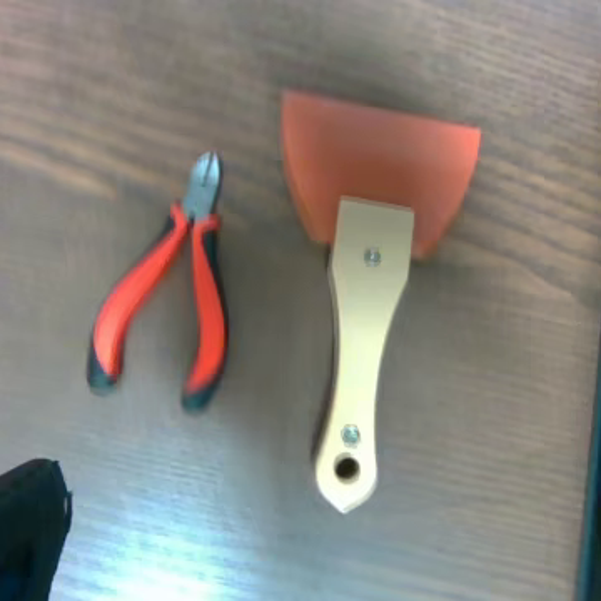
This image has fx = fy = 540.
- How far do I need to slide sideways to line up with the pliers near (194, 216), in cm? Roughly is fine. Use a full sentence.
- Compared with the fingertips, the pliers near (194, 216) sits off to the side by 6 cm left.
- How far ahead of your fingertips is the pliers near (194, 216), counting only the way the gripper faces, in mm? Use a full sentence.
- Ignoring sideways offset, the pliers near (194, 216) is ahead of the fingertips along the gripper's axis by 155 mm.
